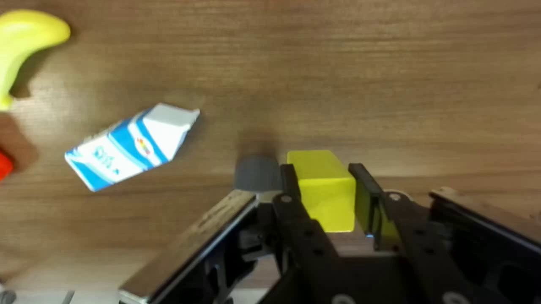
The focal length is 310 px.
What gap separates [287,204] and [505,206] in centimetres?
29.3

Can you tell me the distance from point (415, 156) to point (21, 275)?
1.471ft

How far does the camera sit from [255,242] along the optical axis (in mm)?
118

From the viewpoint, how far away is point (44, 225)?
1.068 feet

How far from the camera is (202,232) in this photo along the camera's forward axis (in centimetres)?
10.4

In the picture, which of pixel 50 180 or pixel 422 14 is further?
pixel 50 180

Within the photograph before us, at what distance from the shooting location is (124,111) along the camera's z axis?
27.0 cm

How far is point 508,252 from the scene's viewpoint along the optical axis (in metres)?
0.10

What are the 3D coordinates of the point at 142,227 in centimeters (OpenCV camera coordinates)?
(-13.5, 7.8, 32.5)

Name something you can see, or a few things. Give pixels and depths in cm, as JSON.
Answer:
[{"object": "blue-and-white carton", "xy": [131, 145], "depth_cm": 23.6}, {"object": "yellow block", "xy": [327, 202], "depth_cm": 15.0}, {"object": "gray cylinder", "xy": [257, 174], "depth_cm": 25.9}]

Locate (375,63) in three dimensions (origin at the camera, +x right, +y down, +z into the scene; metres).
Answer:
(0.082, -0.071, 0.245)

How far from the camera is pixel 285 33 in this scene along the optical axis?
0.774 feet

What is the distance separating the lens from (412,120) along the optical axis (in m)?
0.27

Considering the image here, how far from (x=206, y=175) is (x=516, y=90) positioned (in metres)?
0.28

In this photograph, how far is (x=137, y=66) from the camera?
0.25 metres

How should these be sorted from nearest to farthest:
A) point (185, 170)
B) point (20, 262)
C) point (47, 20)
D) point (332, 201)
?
point (332, 201)
point (47, 20)
point (185, 170)
point (20, 262)

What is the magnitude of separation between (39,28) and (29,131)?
10.4 centimetres

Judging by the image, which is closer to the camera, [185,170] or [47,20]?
[47,20]
